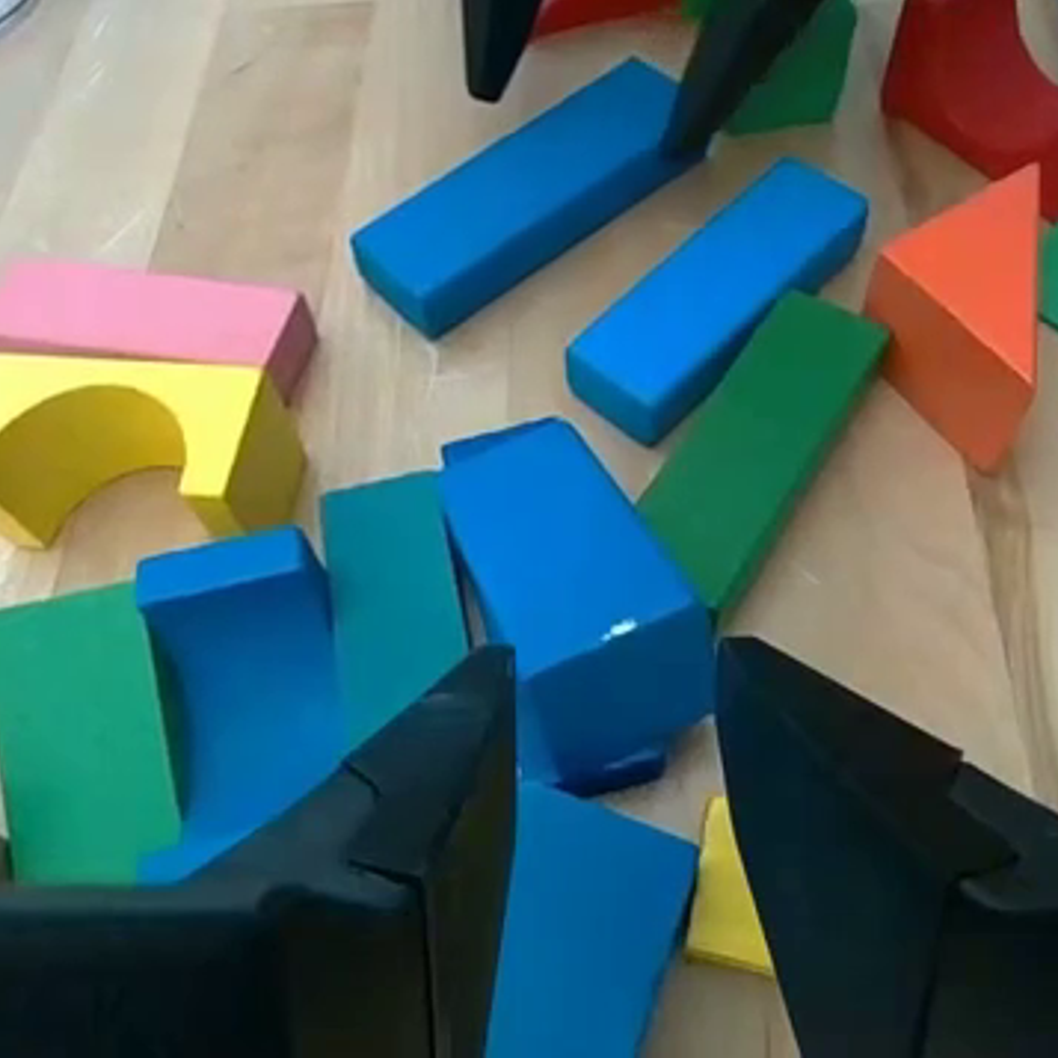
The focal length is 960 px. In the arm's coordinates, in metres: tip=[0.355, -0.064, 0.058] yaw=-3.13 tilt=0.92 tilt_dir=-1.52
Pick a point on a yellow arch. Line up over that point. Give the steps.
Yellow arch: at (117, 451)
Where the gripper would land: (607, 798)
Error right in the picture ~ -0.097 m
Error up in the picture ~ 0.078 m
Picture right, in the arm's axes = (cos(yaw), sin(yaw)) = (cos(-3.13), sin(-3.13)) = (-1.000, -0.012)
Picture up, in the arm's axes = (-sin(yaw), cos(yaw)) = (0.012, -1.000)
Move = error right * picture right + error up * picture up = -0.097 * (-1.000, -0.012) + 0.078 * (0.012, -1.000) = (0.098, -0.077) m
Target = tip + move = (0.355, -0.064) + (0.098, -0.077) = (0.453, -0.141) m
Length of the move = sqrt(0.098**2 + (-0.077)**2) = 0.125 m
Lined up already (within 0.02 m)? 0.125 >= 0.02, so no
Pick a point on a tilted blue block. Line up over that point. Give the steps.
Tilted blue block: at (576, 597)
Where the gripper would land: (607, 798)
Error right in the picture ~ -0.004 m
Error up in the picture ~ 0.028 m
Picture right, in the arm's axes = (cos(yaw), sin(yaw)) = (cos(-3.13), sin(-3.13)) = (-1.000, -0.012)
Picture up, in the arm's axes = (-sin(yaw), cos(yaw)) = (0.012, -1.000)
Move = error right * picture right + error up * picture up = -0.004 * (-1.000, -0.012) + 0.028 * (0.012, -1.000) = (0.004, -0.028) m
Target = tip + move = (0.355, -0.064) + (0.004, -0.028) = (0.359, -0.092) m
Length of the move = sqrt(0.004**2 + (-0.028)**2) = 0.028 m
Lined up already (within 0.02 m)? 0.028 >= 0.02, so no
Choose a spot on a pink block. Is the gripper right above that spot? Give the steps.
Pink block: at (146, 312)
Where the gripper would land: (607, 798)
Error right in the picture ~ -0.095 m
Error up in the picture ~ 0.111 m
Picture right, in the arm's axes = (cos(yaw), sin(yaw)) = (cos(-3.13), sin(-3.13)) = (-1.000, -0.012)
Picture up, in the arm's axes = (-sin(yaw), cos(yaw)) = (0.012, -1.000)
Move = error right * picture right + error up * picture up = -0.095 * (-1.000, -0.012) + 0.111 * (0.012, -1.000) = (0.096, -0.110) m
Target = tip + move = (0.355, -0.064) + (0.096, -0.110) = (0.451, -0.174) m
Length of the move = sqrt(0.096**2 + (-0.110)**2) = 0.146 m
Lined up (within 0.02 m)? 0.146 >= 0.02, so no
